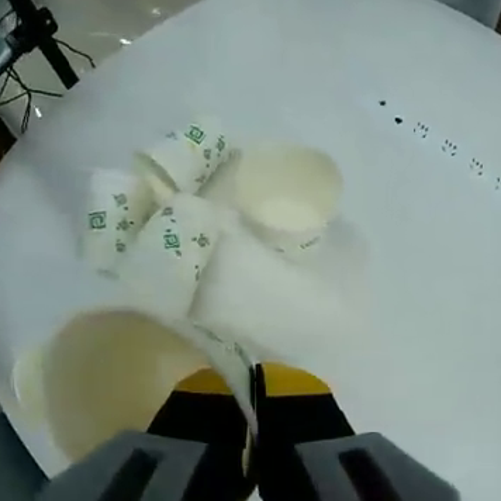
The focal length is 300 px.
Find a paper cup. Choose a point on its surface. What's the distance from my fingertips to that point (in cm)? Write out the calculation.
Where the fingertips would meet: pixel (275, 340), depth: about 12.8 cm
Paper cup: pixel (287, 187), depth: about 19.7 cm
Ahead = object depth - fingertip depth = 19.7 - 12.8 = 6.9 cm
Right of the fingertips: about 1.4 cm
Down from the fingertips: about -7.7 cm
Total distance = sqrt(ahead^2 + right^2 + down^2) = sqrt(6.9^2 + 1.4^2 + (-7.7)^2) = 10.4 cm
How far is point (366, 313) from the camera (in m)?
0.230
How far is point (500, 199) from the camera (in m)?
0.257
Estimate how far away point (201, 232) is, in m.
0.229
